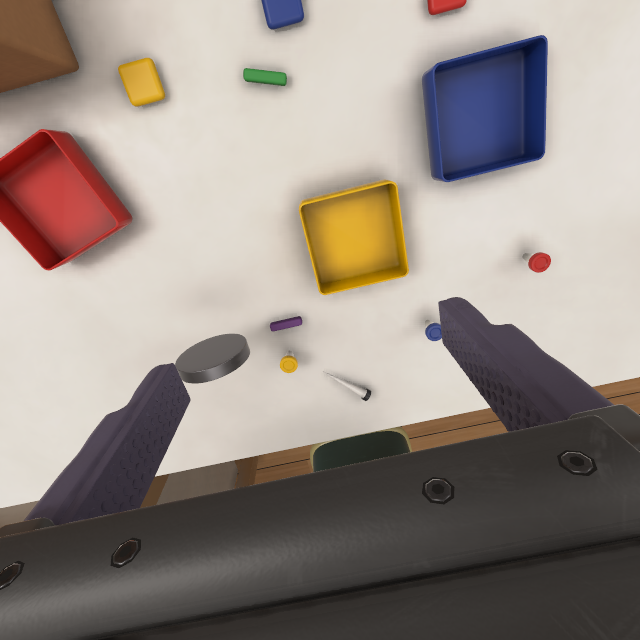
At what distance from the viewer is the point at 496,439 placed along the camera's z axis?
0.200 ft

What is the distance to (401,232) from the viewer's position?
0.523m

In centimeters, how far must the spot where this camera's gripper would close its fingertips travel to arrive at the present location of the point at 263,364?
52.2

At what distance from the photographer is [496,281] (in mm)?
609

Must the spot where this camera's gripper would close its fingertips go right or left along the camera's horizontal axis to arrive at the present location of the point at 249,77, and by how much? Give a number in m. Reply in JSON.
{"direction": "left", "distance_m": 0.086}

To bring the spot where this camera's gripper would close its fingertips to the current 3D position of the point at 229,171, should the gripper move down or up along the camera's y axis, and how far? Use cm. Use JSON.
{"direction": "up", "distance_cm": 23.0}

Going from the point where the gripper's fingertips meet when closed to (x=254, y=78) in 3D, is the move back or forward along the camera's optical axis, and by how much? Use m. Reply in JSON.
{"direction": "forward", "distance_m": 0.316}

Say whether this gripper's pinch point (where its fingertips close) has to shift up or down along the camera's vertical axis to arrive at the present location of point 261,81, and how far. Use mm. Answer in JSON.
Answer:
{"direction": "up", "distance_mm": 324}

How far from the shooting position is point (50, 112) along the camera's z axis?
1.602 feet

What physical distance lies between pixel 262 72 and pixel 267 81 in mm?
11

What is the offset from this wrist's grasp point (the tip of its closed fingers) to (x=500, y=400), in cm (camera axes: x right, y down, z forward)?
(5.6, 0.9, -5.0)

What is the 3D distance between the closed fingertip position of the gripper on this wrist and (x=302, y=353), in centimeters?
50.4

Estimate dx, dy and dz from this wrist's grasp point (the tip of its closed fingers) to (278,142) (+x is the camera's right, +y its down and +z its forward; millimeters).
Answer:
(-54, -265, 360)

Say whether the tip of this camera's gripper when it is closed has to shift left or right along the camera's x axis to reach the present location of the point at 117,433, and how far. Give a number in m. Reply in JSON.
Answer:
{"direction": "left", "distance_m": 0.058}

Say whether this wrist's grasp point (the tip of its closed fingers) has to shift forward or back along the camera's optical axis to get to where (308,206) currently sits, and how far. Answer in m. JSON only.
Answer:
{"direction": "forward", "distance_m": 0.394}

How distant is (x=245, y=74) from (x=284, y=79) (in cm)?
5.0

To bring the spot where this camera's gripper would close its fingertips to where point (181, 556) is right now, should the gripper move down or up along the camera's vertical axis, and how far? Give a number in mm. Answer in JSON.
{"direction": "down", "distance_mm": 22}

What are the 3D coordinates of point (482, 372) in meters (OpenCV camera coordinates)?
(0.050, 0.016, 0.112)

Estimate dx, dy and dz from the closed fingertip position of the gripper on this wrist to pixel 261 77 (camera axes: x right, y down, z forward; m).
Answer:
(-0.071, -0.327, 0.315)
